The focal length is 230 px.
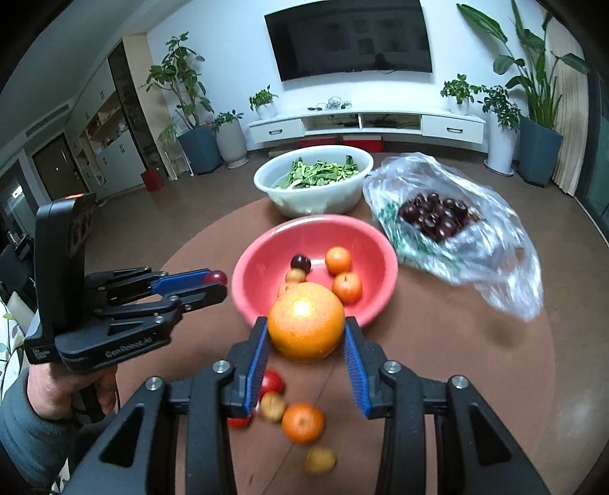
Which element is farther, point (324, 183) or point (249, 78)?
point (249, 78)

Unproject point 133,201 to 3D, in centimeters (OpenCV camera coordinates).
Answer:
(-241.4, -88.0, 252.2)

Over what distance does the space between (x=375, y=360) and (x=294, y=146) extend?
2299 mm

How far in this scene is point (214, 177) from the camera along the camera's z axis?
7.077 ft

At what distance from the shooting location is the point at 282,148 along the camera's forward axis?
2.123 metres

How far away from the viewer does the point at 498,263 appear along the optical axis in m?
0.215

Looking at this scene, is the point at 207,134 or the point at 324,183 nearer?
the point at 324,183

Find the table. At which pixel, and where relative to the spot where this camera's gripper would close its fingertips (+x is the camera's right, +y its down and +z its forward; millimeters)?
(457,343), offset (172, 54, 85)

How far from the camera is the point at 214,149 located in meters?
2.158

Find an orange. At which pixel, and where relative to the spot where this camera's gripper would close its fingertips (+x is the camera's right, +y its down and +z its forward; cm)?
(306, 322), offset (0.0, -1.1, -2.7)

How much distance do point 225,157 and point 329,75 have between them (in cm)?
131.4

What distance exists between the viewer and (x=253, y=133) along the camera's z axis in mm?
1887

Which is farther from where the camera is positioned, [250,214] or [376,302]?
[250,214]

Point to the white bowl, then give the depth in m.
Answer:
[267, 179], 0.466 m

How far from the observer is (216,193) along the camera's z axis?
184.5cm

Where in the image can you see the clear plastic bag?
(491, 263)

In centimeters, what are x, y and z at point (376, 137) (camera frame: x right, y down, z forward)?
(60.7, -107.6, 171.1)

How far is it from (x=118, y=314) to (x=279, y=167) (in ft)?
1.508

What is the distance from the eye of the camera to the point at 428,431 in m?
0.157

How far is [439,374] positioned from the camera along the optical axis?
19.6 cm

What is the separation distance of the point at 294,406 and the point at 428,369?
0.472 feet
